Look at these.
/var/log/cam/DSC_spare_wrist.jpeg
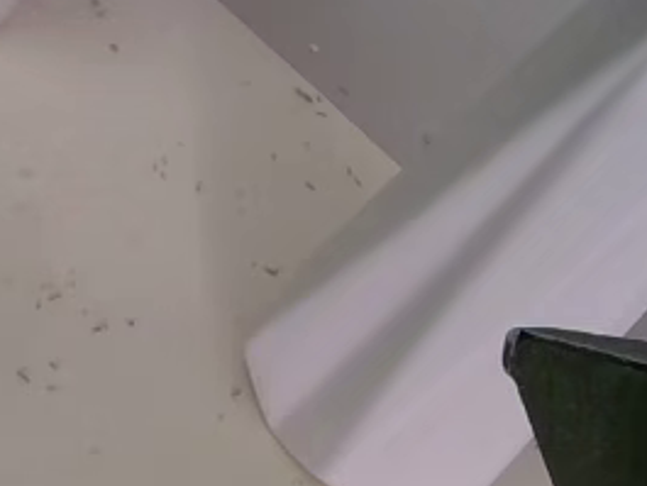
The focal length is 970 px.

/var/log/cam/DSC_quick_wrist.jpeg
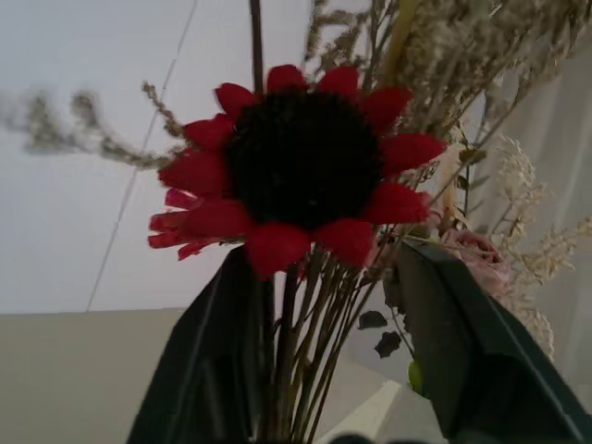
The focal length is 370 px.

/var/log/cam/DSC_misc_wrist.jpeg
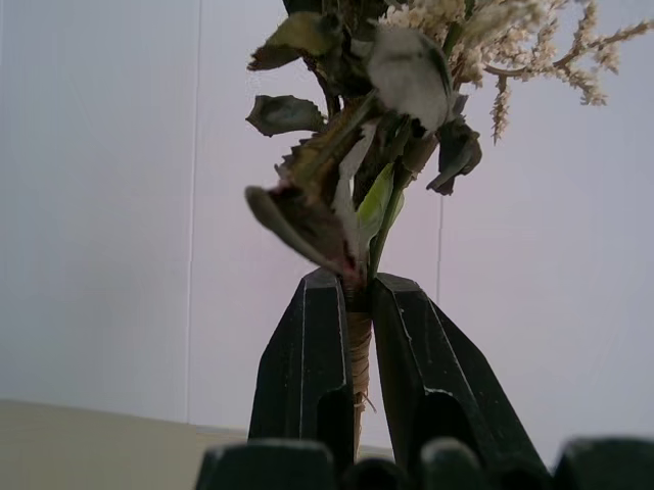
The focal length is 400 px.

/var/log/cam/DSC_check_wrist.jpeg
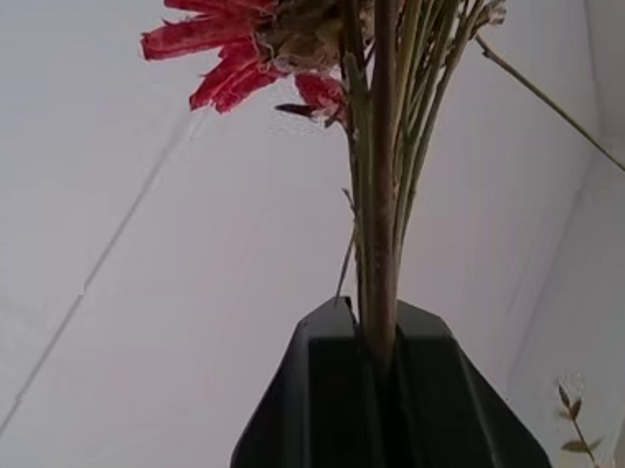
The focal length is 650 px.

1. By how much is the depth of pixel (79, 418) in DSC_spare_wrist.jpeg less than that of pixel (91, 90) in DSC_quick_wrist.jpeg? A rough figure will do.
26 cm.
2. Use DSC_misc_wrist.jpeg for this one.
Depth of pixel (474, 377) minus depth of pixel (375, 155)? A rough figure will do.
-3 cm.
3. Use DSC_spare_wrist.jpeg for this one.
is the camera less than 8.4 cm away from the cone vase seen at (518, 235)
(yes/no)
No.
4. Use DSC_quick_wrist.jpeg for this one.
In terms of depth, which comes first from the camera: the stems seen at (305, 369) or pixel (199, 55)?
The stems seen at (305, 369).
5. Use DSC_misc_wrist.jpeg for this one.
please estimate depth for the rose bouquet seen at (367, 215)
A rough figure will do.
9 cm.
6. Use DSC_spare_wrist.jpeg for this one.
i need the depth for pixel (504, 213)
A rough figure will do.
21 cm.
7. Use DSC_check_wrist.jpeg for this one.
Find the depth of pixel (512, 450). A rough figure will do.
7 cm.
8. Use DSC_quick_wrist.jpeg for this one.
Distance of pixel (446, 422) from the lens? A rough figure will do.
8 cm.
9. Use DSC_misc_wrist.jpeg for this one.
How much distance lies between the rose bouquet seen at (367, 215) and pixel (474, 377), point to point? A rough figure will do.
4 cm.
